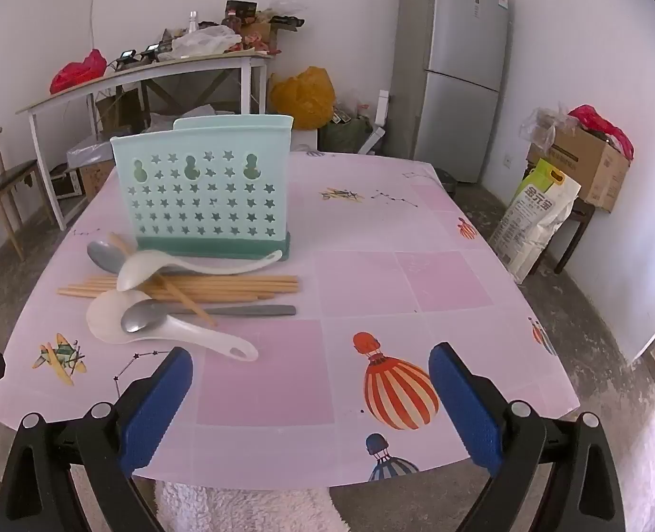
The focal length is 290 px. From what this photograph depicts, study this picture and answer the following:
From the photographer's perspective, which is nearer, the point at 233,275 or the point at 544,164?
the point at 233,275

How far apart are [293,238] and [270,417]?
21.7 centimetres

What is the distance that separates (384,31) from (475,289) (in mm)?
2221

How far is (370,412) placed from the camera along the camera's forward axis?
0.187 m

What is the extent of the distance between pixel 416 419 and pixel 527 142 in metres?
1.952

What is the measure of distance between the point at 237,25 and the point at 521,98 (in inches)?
68.06

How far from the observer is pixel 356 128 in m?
1.850

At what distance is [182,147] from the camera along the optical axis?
0.226 meters

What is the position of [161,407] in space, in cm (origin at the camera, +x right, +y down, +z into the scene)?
(-5.2, 4.5, 7.4)

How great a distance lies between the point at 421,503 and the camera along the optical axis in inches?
14.89

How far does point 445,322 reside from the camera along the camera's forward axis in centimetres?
26.2

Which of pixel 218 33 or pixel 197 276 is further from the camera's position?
pixel 218 33

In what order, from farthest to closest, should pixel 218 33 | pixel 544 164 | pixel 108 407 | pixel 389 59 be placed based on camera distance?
pixel 389 59, pixel 544 164, pixel 218 33, pixel 108 407

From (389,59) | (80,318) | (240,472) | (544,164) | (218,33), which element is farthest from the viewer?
(389,59)

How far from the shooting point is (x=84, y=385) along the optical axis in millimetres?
161

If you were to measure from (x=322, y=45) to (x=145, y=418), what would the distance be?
2294 mm

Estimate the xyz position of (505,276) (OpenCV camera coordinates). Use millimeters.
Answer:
(231, 13, 329)

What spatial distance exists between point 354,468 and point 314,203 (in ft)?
1.135

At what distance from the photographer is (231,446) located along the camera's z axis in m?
0.157

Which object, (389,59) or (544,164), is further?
(389,59)

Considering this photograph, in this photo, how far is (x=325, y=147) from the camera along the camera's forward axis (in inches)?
71.52

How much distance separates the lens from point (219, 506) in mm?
136

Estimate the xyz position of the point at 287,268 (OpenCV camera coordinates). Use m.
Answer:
(-0.041, 0.002, 0.303)
